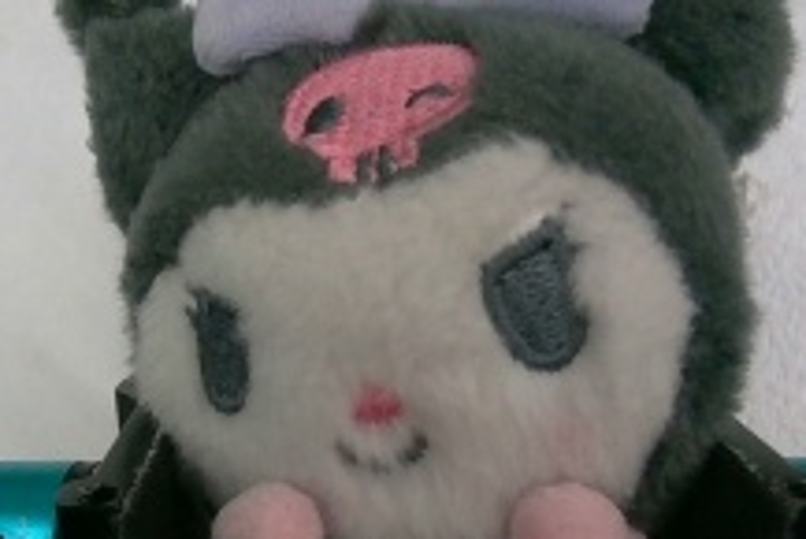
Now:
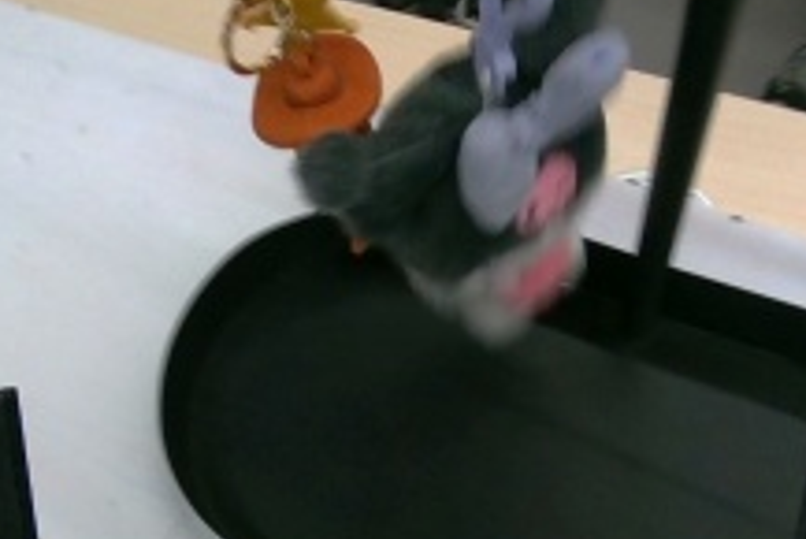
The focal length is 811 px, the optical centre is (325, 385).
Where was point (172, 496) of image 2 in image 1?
out of view
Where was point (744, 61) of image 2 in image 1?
out of view
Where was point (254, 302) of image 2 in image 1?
out of view
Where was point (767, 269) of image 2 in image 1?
out of view
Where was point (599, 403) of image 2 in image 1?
out of view
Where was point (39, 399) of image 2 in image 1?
out of view
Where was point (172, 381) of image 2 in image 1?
out of view
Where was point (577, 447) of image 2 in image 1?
out of view
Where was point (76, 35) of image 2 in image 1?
out of view
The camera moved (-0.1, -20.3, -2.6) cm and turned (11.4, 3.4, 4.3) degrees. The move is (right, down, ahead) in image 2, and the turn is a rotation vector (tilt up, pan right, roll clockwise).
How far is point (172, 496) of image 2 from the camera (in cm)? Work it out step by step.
In image 1: out of view, so can't triangulate
Estimated depth ≈ 30.2 cm
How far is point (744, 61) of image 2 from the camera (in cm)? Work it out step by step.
In image 1: out of view, so can't triangulate
Estimated depth ≈ 116.2 cm
